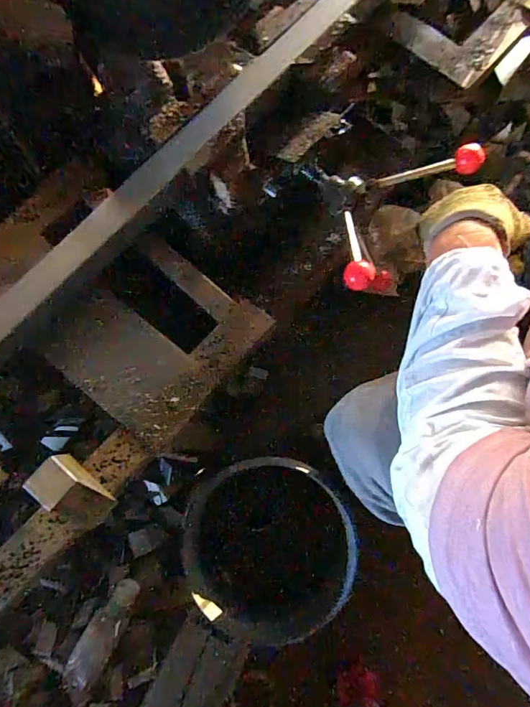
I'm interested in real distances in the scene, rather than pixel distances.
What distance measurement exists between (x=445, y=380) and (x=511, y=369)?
0.05 m

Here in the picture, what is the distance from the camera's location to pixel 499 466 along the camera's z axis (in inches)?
9.07

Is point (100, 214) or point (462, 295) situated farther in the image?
point (100, 214)

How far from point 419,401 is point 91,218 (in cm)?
40.6

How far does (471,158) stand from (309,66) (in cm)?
22.7

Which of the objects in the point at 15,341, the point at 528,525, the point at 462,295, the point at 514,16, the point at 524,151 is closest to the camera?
the point at 528,525

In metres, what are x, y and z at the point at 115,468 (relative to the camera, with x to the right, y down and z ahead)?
(-0.168, 0.130, 0.475)

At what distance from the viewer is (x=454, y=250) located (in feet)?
1.31

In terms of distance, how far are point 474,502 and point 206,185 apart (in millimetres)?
443

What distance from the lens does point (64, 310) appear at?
486mm

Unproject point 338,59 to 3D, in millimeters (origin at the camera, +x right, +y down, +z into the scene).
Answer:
(93, -369, 543)

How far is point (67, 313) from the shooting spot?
48.7cm

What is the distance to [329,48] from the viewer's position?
53.8 cm

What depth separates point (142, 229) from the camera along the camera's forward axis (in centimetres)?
50.1

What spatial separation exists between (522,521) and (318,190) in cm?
46.2

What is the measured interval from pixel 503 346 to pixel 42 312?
46.6cm

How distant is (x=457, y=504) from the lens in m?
0.24

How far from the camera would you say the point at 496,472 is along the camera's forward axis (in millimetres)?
229

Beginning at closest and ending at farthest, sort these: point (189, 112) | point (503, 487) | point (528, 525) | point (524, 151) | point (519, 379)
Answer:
point (528, 525) → point (503, 487) → point (519, 379) → point (189, 112) → point (524, 151)

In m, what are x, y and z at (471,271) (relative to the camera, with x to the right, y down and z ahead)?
(0.183, -0.072, 0.376)

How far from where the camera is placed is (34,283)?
487 millimetres

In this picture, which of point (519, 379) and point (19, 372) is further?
point (19, 372)

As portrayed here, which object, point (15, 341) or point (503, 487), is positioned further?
point (15, 341)
